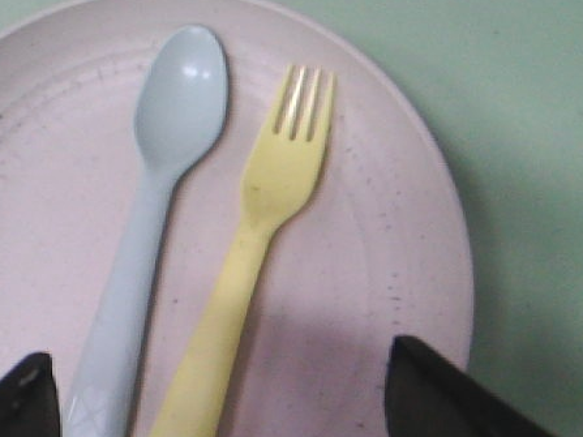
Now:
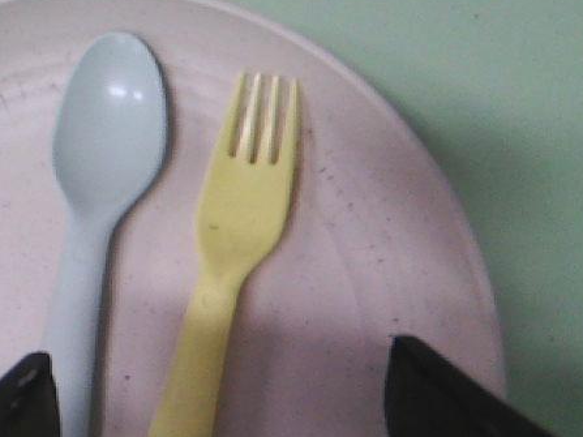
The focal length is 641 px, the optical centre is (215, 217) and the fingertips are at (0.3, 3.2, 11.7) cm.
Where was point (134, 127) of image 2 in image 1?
[201, 103]
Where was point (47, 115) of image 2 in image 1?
[133, 89]
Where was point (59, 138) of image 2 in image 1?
[141, 108]
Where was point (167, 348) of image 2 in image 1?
[207, 282]
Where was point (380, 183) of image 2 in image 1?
[394, 162]
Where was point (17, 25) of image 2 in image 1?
[116, 16]
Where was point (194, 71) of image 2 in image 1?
[253, 61]
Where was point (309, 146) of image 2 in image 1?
[340, 129]
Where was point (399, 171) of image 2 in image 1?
[410, 153]
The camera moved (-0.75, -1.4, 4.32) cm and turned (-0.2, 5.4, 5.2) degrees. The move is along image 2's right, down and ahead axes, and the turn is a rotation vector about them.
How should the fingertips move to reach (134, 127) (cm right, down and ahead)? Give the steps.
Same point in image 1: (201, 103)
Lens distortion: small
With the camera's turn undone = (201, 103) rotated by (0.2, -5.4, -5.2) degrees = (130, 104)
Parallax in y = 104 − 127 = -23 px
Pixels from centre = 104 − 217 = -113 px
Depth = (focal length × move down − pixels from centre × move ahead) / parallax = (641 × (-1.4) − (-113) × 4.32) / (-23) = (-897.4 − (-488.16)) / (-23) = -409.24 / (-23) = 17.8 cm
Right of the camera = (x − centre x) × depth / focal length = (134 − 215) × 17.8 / 641 = -2.2 cm
Down from the camera = (y − centre y) × depth / focal length = (127 − 217) × 17.8 / 641 = -2.5 cm
Offset = (right, down, depth) − fingertips = (-2.2, -2.5, 17.8) − (0.3, 3.2, 11.7) = (-2.5, -5.7, 6.1) cm
If I closed now, would that point be between the fingertips? no
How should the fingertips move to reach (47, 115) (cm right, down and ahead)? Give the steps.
Same point in image 1: (133, 89)
Lens distortion: small
With the camera's turn undone = (133, 89) rotated by (0.2, -5.4, -5.2) degrees = (59, 95)
Parallax in y = 95 − 115 = -20 px
Pixels from centre = 95 − 217 = -122 px
Depth = (focal length × move down − pixels from centre × move ahead) / parallax = (641 × (-1.4) − (-122) × 4.32) / (-20) = (-897.4 − (-527.04)) / (-20) = -370.36 / (-20) = 18.5 cm
Right of the camera = (x − centre x) × depth / focal length = (47 − 215) × 18.5 / 641 = -4.8 cm
Down from the camera = (y − centre y) × depth / focal length = (115 − 217) × 18.5 / 641 = -2.9 cm
Offset = (right, down, depth) − fingertips = (-4.8, -2.9, 18.5) − (0.3, 3.2, 11.7) = (-5.1, -6.1, 6.8) cm
If I closed now, would that point be between the fingertips? no
